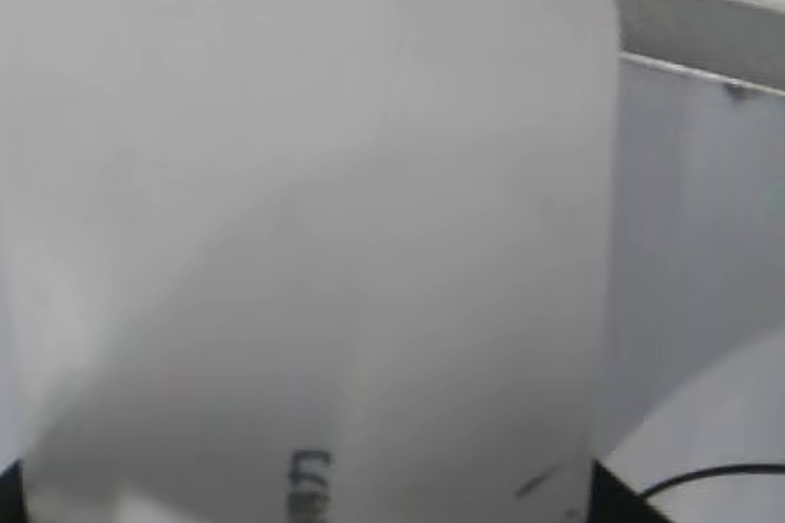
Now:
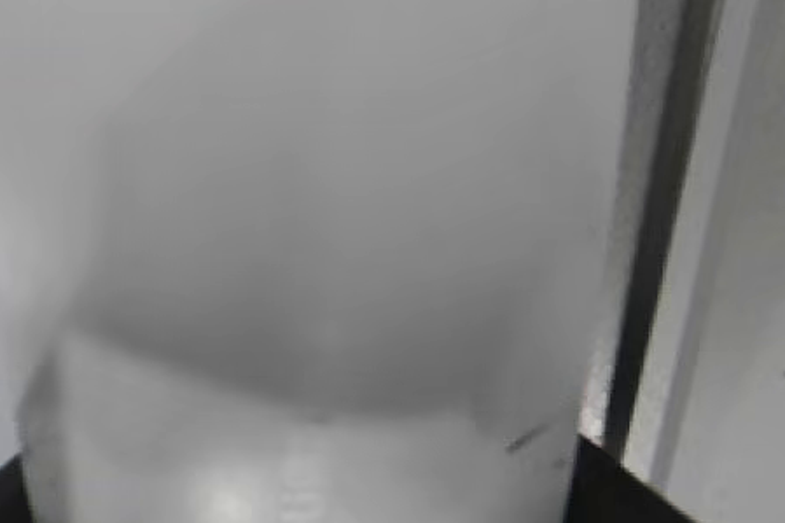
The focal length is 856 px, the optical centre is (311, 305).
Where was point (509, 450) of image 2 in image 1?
moved
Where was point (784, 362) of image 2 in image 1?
out of view
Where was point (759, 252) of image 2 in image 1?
out of view
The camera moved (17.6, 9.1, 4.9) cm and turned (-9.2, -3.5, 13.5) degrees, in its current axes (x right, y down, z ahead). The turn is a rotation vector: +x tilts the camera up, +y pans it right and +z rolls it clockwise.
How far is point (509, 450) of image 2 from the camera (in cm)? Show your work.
Match in image 1: it moved, so can't triangulate
Depth ≈ 9.1 cm
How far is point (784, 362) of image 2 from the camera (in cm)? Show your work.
Match in image 1: out of view, so can't triangulate
Depth ≈ 12.7 cm
